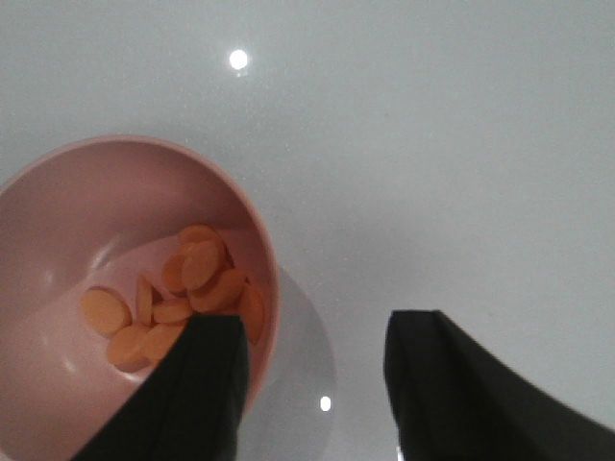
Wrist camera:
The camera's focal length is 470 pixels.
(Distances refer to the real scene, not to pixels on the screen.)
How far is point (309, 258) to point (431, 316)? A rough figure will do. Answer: approx. 136 mm
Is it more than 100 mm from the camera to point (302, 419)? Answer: yes
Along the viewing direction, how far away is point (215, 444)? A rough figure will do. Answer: approx. 82 mm
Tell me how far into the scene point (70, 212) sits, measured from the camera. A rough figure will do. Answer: approx. 206 mm
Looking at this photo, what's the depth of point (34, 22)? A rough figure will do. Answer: approx. 284 mm
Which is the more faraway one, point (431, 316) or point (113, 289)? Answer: point (113, 289)
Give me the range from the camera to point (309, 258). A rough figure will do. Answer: approx. 241 mm
